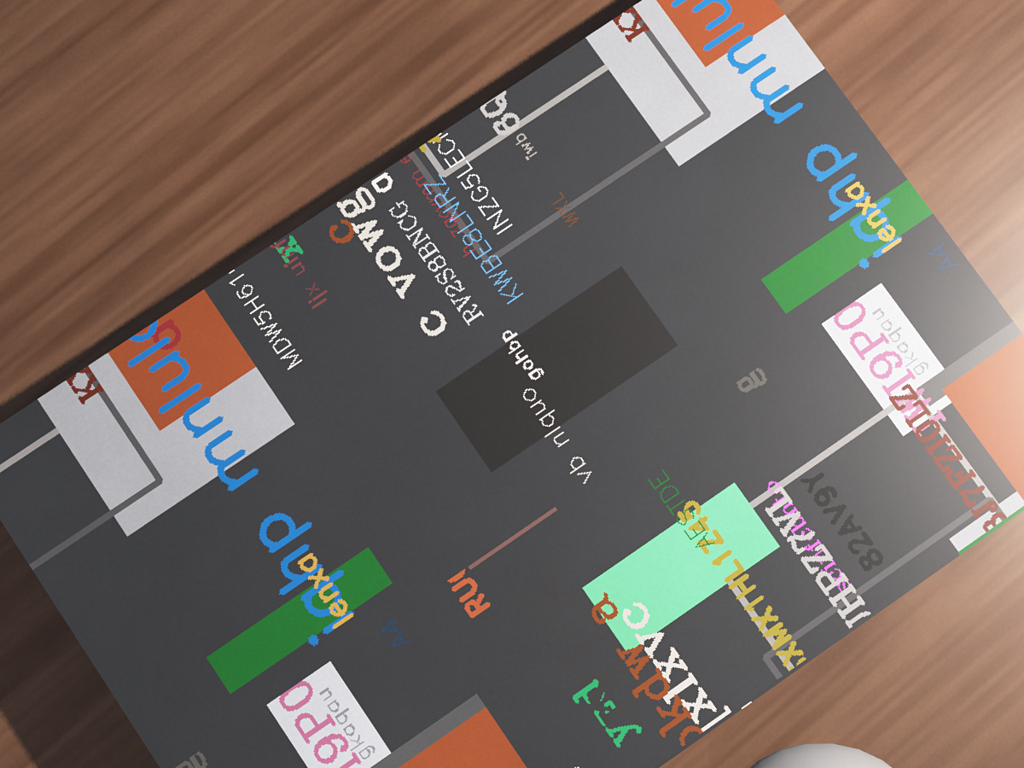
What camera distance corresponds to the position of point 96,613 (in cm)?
48.8

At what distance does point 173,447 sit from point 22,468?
3.9 cm

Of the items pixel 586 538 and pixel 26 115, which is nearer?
pixel 586 538

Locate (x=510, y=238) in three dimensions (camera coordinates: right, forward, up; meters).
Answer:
(0.000, 0.504, 0.038)

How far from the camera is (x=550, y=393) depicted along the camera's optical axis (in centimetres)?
49.7

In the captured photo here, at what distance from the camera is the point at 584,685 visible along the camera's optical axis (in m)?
0.485

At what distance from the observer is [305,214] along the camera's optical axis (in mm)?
535

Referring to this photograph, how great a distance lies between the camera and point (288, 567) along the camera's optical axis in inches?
19.28

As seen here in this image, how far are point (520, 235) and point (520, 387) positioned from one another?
0.040 meters

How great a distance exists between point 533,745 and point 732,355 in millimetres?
111

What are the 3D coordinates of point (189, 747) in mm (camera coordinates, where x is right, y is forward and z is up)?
(-80, 482, -90)

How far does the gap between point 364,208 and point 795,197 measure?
112mm

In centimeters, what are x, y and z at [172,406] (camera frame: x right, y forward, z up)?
(-8.7, 49.7, -0.6)

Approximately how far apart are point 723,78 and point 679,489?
110 mm

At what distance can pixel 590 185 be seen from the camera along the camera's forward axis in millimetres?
506

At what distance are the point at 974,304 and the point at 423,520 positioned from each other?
6.00 inches

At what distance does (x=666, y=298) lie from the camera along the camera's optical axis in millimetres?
501

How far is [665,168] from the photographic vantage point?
19.97 inches

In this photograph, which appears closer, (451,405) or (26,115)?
(451,405)

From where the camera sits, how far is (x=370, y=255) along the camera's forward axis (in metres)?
0.503
